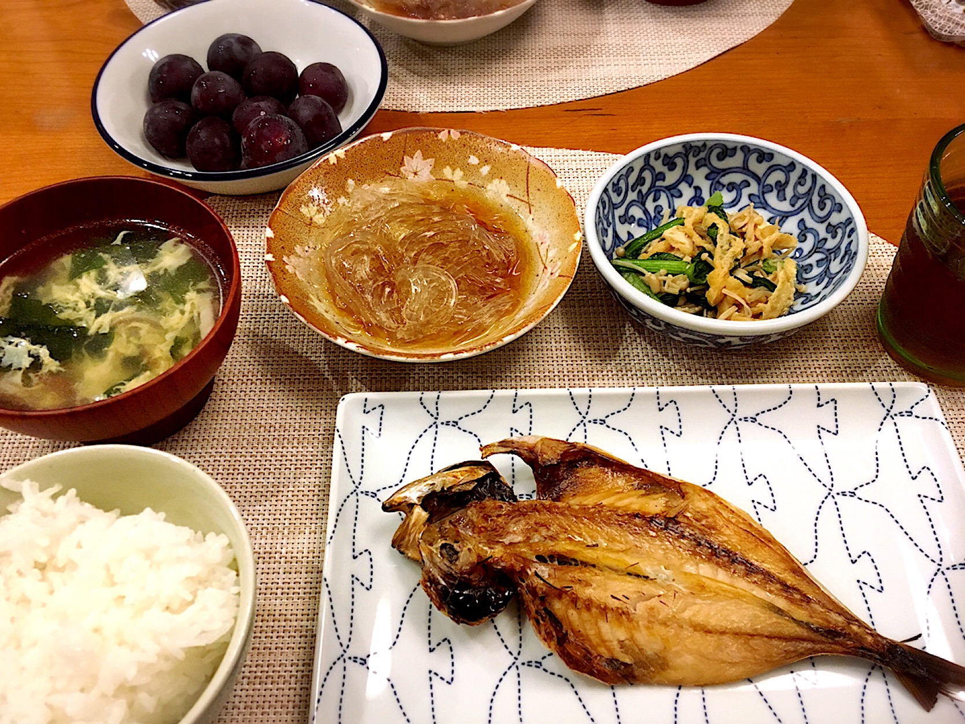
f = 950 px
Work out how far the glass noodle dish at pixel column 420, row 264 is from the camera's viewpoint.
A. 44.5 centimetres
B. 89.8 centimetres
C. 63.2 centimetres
A.

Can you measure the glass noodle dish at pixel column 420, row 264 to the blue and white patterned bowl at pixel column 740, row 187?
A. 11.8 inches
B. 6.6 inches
B.

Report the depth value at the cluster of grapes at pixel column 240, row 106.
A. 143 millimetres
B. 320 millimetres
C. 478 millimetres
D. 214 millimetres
C.

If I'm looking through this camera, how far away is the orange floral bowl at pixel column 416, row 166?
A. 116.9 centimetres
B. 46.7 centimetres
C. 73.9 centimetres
B.

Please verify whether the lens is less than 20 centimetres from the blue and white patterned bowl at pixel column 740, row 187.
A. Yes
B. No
B.

